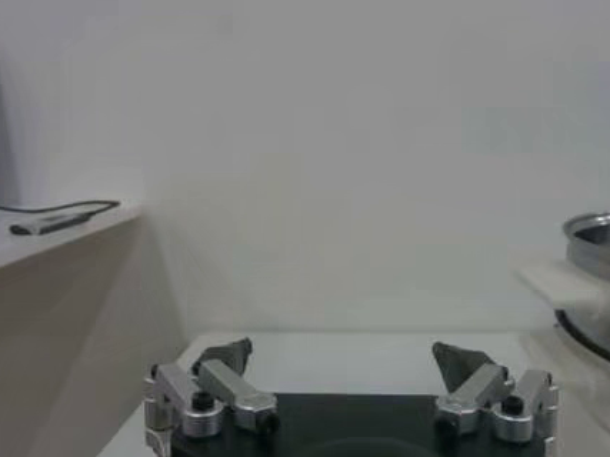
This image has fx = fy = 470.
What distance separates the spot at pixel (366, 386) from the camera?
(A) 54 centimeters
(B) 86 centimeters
A
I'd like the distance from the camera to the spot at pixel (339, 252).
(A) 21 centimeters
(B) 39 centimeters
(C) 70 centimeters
C
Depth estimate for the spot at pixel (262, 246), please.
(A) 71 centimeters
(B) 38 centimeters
A
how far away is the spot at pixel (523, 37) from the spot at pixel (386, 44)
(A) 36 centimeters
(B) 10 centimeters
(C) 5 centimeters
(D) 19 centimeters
D
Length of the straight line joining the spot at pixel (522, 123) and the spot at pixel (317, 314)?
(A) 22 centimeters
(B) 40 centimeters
B
